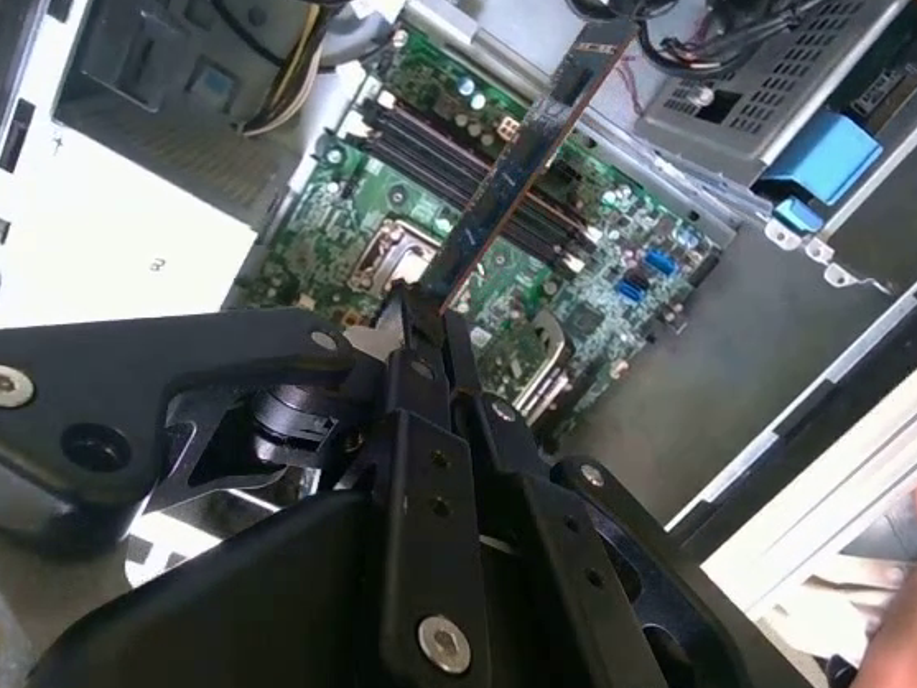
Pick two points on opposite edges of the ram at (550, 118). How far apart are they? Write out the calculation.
Physical span ≈ 7.9 cm
Endpoints: (434, 293), (618, 18)
Apparent span = √((618 - 434)² + (293 - 18)²) = 331 px
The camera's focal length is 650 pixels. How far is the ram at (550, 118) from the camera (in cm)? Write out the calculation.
Distance from the camera = focal length · physical span / apparent span = 650 · 7.9 / 331 = 15.5 cm
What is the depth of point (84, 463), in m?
0.07
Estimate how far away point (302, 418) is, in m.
0.11
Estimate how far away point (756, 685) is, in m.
0.08
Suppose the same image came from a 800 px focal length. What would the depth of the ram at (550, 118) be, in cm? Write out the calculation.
Distance from the camera = focal length · physical span / apparent span = 800 · 7.9 / 331 = 19.1 cm
